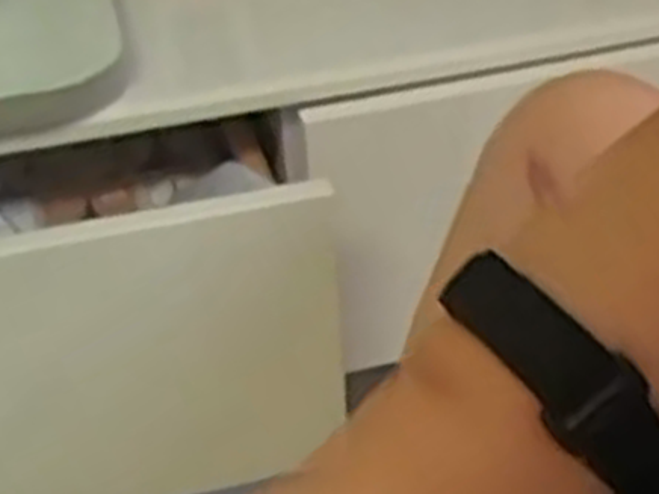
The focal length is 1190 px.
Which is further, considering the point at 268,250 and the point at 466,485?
the point at 268,250

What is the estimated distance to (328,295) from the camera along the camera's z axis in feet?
2.55

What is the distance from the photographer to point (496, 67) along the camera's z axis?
2.476ft

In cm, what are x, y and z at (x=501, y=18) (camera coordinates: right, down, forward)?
(13.2, -17.6, 90.5)

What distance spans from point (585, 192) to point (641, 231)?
30 millimetres

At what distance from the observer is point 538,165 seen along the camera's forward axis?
553 mm

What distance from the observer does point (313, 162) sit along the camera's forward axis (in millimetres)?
739

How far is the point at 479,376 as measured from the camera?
0.32 metres

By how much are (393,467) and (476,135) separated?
0.48 metres

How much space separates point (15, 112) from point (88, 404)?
18.2 cm

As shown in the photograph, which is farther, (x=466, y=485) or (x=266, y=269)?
(x=266, y=269)

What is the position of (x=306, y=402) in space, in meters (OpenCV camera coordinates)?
(-0.016, 0.104, 0.810)

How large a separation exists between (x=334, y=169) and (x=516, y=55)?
139 mm

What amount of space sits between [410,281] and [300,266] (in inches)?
3.51

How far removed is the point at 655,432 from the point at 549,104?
29.8 cm

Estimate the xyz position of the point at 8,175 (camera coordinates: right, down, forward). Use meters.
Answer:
(-0.215, -0.048, 0.787)

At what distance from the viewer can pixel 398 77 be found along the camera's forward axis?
739mm

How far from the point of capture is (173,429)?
2.515ft

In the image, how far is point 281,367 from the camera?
79.0 centimetres

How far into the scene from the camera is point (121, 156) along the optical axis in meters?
0.80
